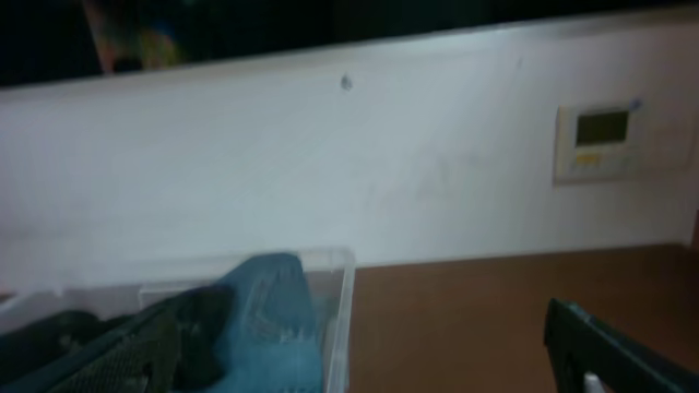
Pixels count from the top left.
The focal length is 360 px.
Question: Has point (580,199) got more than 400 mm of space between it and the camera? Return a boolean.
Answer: true

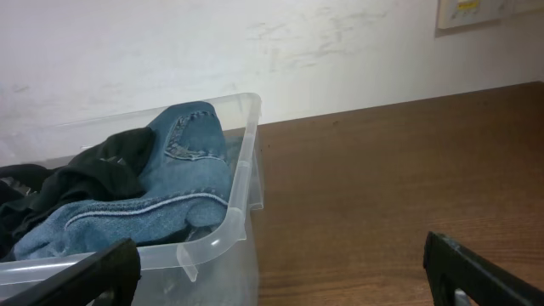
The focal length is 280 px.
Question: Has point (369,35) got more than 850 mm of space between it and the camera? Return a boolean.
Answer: false

